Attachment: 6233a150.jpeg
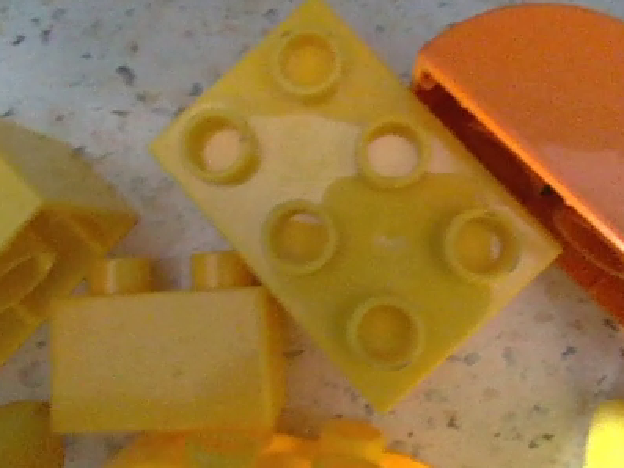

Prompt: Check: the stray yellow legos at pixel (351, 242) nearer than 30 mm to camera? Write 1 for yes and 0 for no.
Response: 0

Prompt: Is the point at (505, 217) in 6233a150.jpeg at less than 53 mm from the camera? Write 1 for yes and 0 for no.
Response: 0

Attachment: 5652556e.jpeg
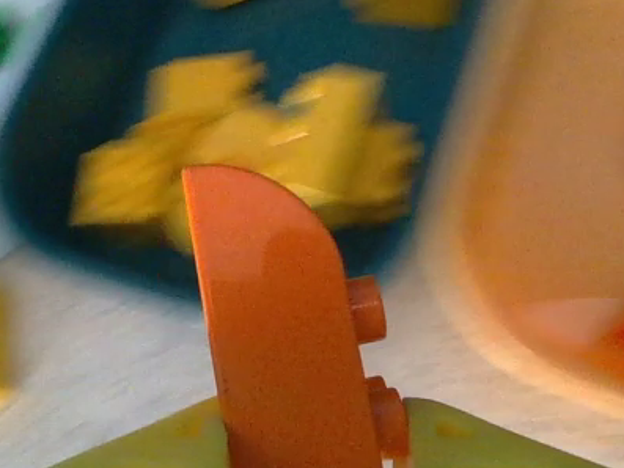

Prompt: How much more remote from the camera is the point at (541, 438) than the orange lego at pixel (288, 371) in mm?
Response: 145 mm

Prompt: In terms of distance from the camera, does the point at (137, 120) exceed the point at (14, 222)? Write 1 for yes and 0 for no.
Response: 1

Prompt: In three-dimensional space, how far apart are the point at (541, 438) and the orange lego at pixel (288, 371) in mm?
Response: 178 mm

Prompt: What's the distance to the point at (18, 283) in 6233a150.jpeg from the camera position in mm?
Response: 89 mm

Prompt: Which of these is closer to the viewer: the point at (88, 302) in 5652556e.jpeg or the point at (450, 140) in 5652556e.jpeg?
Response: the point at (450, 140) in 5652556e.jpeg

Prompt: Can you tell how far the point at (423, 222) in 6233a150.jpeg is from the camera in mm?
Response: 78 mm

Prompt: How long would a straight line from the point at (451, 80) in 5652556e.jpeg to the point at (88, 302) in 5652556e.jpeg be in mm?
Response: 187 mm

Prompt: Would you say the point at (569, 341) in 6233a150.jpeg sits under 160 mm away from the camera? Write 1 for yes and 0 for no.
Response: 1

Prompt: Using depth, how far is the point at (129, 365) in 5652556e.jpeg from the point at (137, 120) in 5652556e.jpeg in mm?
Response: 112 mm

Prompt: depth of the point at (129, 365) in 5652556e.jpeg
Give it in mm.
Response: 261 mm

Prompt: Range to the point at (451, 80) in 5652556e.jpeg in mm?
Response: 265 mm

